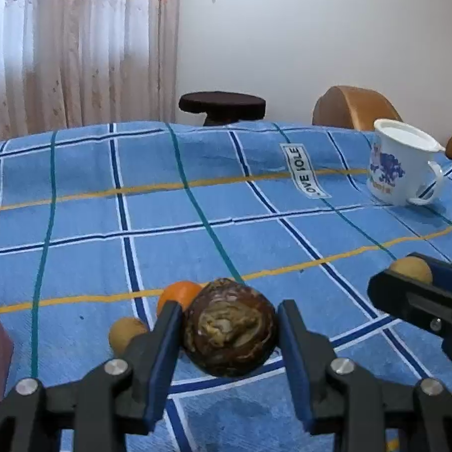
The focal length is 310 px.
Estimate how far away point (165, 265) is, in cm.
24.0
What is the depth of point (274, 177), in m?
0.38
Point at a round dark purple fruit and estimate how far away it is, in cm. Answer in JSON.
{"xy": [231, 321], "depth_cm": 10.4}
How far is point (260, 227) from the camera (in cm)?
29.5
